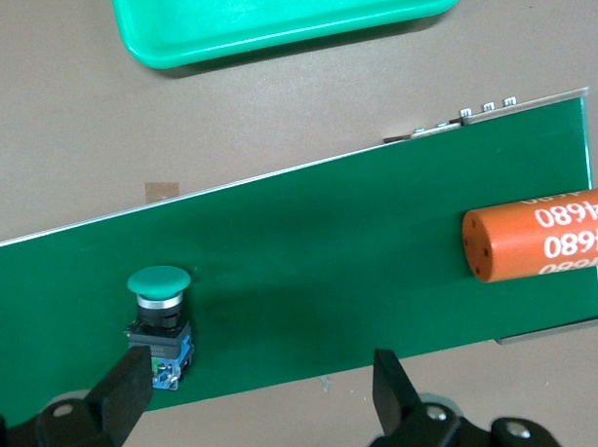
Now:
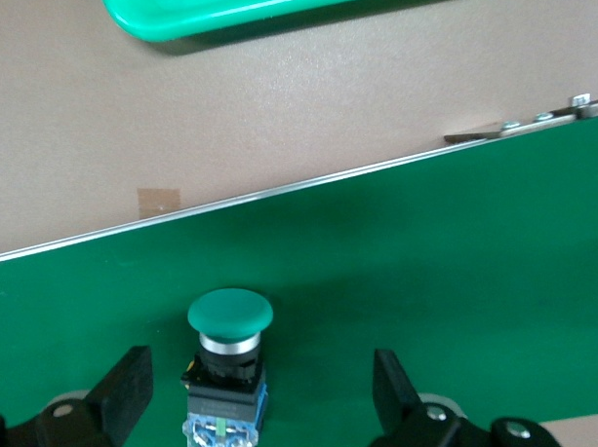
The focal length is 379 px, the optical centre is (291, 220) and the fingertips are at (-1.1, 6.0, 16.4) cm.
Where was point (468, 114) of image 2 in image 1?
[401, 122]
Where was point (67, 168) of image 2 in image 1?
[87, 167]
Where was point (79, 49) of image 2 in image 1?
[99, 73]
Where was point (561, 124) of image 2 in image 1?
[451, 129]
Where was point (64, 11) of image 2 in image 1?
[88, 43]
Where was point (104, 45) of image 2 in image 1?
[119, 70]
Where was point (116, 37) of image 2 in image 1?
[129, 64]
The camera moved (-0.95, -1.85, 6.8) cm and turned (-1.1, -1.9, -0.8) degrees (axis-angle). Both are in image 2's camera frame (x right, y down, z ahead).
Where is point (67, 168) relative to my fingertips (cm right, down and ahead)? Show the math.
Same point in image 1: (87, 167)
Lens distortion: small
Without the rotation = (87, 167) rotated by (1.1, 1.9, 0.8) degrees = (103, 158)
Shift in x = 103 - 67 = 36 px
Pixels from centre = 103 - 291 = -188 px
Depth = (focal length * move right - pixels from centre * move ahead) / shift = (379 * (-0.95) - (-188) * 6.8) / 36 = (-360.05 - (-1278.4)) / 36 = 918.35 / 36 = 25.5 cm
Right of the camera: about -15.2 cm
Down from the camera: about -3.6 cm
From the fingertips = (right, down, depth) - fingertips = (-15.2, -3.6, 25.5) - (-1.1, 6.0, 16.4) = (-14.1, -9.6, 9.1) cm
Between the fingers? no
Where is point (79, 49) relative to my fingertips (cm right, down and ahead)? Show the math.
Same point in image 1: (99, 73)
Lens distortion: small
Without the rotation = (99, 73) rotated by (1.1, 1.9, 0.8) degrees = (115, 64)
Shift in x = 115 - 79 = 36 px
Pixels from centre = 115 - 291 = -176 px
Depth = (focal length * move right - pixels from centre * move ahead) / shift = (379 * (-0.95) - (-176) * 6.8) / 36 = (-360.05 - (-1196.8)) / 36 = 836.75 / 36 = 23.2 cm
Right of the camera: about -13.1 cm
Down from the camera: about -10.7 cm
From the fingertips = (right, down, depth) - fingertips = (-13.1, -10.7, 23.2) - (-1.1, 6.0, 16.4) = (-12.0, -16.7, 6.8) cm
Between the fingers? no
